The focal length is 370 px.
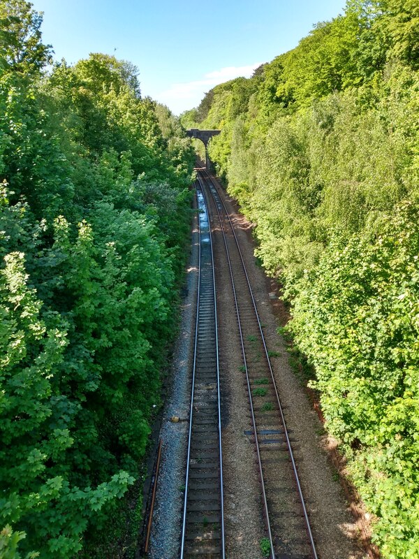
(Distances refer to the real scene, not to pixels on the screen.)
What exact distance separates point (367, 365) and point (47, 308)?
8.34 m

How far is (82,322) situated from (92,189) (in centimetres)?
905

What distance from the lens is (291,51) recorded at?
43719 millimetres

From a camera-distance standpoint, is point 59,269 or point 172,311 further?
point 172,311

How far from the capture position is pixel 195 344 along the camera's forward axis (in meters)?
18.7

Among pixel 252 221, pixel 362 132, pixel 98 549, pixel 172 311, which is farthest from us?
pixel 252 221

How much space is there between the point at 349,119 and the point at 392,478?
14.3 metres

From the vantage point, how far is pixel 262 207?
26.8 metres

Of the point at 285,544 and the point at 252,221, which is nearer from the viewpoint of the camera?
the point at 285,544

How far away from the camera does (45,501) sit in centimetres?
645

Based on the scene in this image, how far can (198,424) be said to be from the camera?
1398 cm

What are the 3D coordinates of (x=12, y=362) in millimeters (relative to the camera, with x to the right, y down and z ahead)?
(-3589, 1511, 6836)

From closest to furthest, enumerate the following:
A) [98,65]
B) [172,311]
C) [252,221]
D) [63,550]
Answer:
1. [63,550]
2. [172,311]
3. [252,221]
4. [98,65]

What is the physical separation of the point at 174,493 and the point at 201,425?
9.33 ft

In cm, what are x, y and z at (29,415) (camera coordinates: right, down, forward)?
(-351, 265, 730)

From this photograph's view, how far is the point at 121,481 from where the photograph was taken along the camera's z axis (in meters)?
7.43

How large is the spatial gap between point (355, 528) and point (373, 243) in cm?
863

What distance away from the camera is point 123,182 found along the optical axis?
1977 cm

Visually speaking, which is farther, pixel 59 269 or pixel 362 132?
pixel 362 132

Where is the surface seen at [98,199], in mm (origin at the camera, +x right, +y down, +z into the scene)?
(-5169, -3711, 17375)

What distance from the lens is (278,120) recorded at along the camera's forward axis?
2242 cm

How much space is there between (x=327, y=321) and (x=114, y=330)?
6.63 meters

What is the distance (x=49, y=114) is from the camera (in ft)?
55.2
